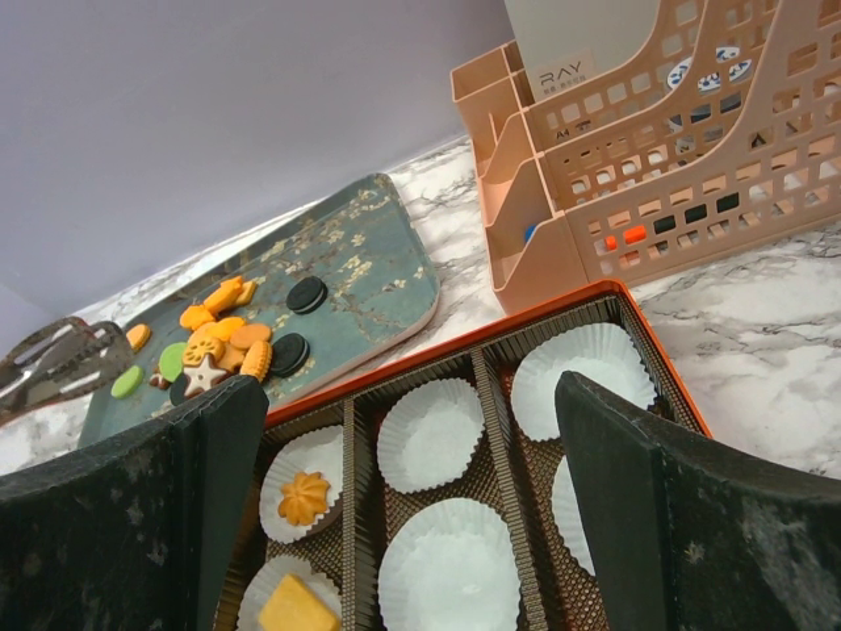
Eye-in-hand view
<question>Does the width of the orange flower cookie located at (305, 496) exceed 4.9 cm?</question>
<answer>No</answer>
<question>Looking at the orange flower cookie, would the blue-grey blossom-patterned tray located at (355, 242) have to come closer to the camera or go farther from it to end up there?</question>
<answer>Closer</answer>
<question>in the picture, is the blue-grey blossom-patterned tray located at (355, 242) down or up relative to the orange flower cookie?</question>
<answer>Up</answer>
